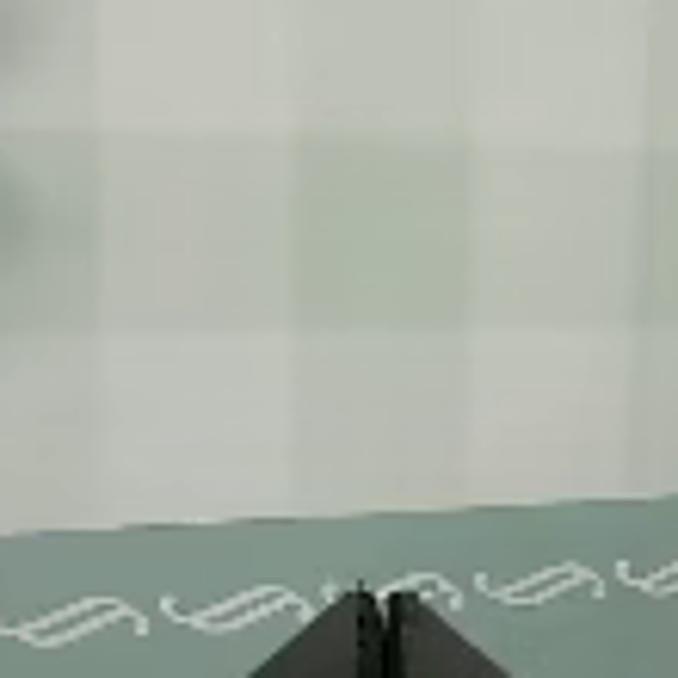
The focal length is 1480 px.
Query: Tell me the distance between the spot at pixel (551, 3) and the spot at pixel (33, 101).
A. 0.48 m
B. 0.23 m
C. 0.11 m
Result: C. 0.11 m
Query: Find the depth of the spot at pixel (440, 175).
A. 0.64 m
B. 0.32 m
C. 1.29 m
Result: B. 0.32 m
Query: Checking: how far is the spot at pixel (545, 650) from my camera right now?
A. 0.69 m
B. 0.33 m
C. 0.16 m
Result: B. 0.33 m
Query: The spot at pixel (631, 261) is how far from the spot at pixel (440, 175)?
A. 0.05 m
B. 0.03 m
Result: A. 0.05 m
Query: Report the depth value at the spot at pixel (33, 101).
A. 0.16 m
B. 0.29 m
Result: B. 0.29 m
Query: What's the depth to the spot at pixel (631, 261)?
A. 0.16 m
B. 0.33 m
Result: B. 0.33 m
